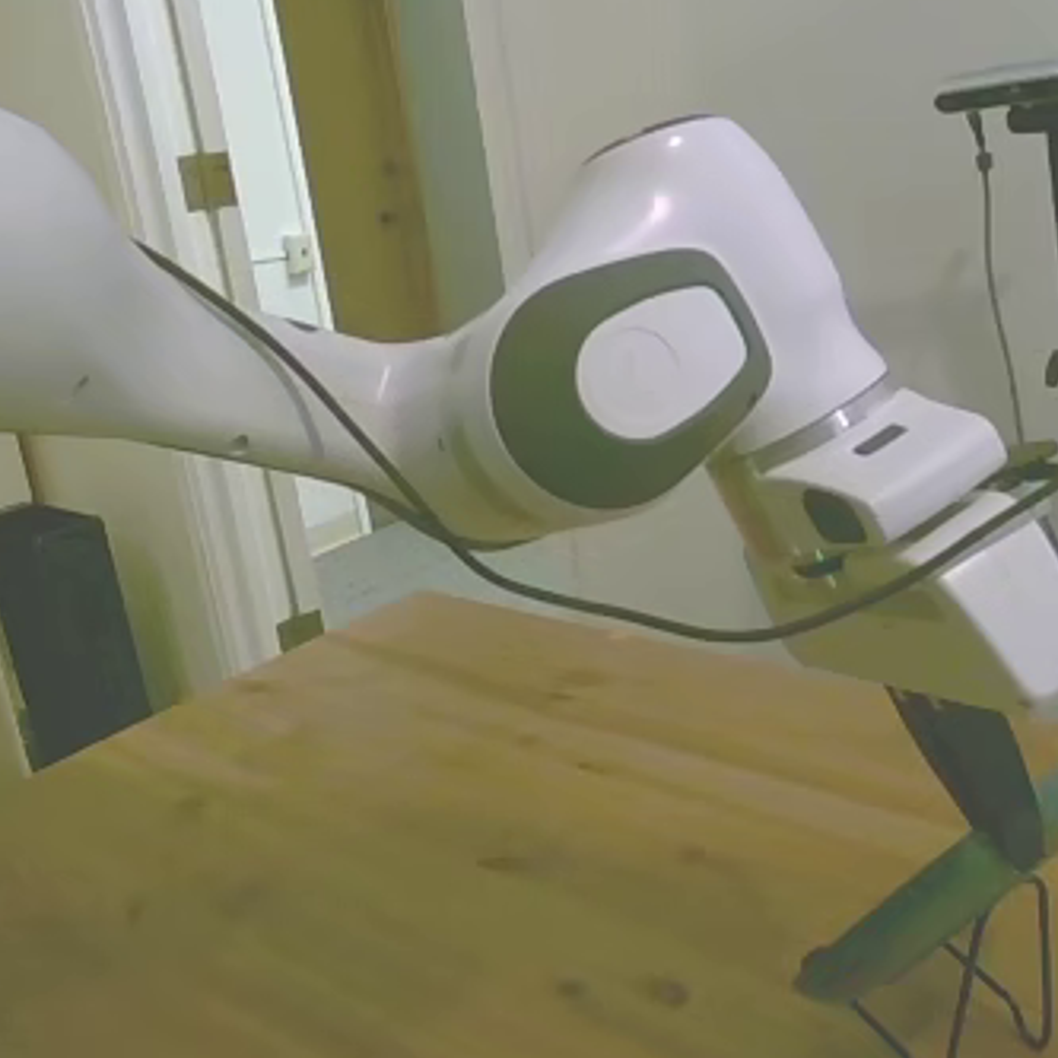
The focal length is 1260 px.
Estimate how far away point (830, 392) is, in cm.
48.8
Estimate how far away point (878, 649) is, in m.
0.532
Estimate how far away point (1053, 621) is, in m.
0.445
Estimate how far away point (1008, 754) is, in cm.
52.6
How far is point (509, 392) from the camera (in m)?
0.434
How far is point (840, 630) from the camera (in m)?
0.558
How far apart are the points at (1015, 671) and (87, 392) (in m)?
0.332
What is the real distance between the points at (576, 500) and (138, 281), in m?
0.172
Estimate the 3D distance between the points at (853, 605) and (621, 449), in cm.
15.5
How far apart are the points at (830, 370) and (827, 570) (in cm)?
8.3
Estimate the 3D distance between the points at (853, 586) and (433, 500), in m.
0.180
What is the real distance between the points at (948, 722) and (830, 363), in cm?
16.2
